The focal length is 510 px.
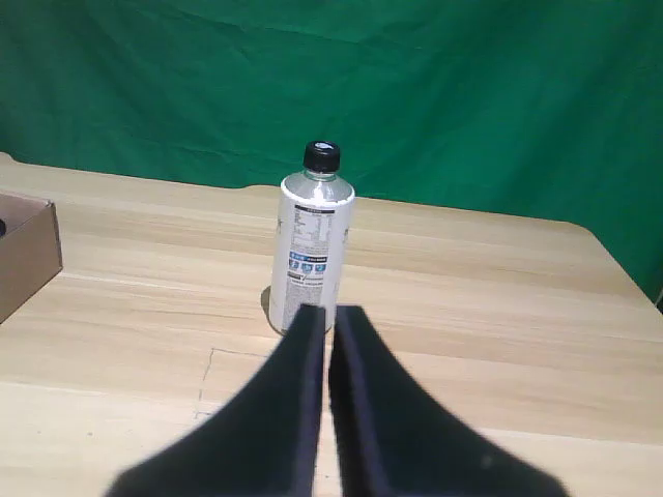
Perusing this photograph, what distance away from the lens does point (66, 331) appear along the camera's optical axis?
46.5cm

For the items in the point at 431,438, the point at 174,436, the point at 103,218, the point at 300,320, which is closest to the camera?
the point at 431,438

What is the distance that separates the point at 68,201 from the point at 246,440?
26.85 inches

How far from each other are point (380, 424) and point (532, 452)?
0.410m

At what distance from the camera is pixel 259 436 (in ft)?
0.219

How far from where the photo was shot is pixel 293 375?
0.086 m

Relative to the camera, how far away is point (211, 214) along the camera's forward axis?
681 mm

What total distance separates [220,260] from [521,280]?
14.64 inches

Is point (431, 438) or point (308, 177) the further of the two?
point (308, 177)

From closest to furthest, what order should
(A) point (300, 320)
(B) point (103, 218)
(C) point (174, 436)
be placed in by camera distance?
1. (A) point (300, 320)
2. (C) point (174, 436)
3. (B) point (103, 218)

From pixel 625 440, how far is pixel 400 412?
465mm

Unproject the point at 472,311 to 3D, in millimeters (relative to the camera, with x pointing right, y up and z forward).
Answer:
(160, -92, 571)

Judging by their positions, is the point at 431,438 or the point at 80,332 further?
the point at 80,332

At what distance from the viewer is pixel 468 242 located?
706mm

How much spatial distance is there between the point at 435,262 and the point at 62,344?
0.423 metres

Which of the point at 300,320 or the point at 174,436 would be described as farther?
the point at 174,436

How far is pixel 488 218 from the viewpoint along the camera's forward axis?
2.550 feet

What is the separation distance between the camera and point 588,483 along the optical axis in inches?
15.69

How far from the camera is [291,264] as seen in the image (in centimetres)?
45.0

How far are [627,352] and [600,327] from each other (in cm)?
4.0

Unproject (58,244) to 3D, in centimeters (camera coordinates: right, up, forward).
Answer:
(-27.7, -1.6, 52.6)

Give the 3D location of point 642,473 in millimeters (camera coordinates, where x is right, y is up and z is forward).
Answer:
(252, -197, 412)

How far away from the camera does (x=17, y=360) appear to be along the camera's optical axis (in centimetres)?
42.9
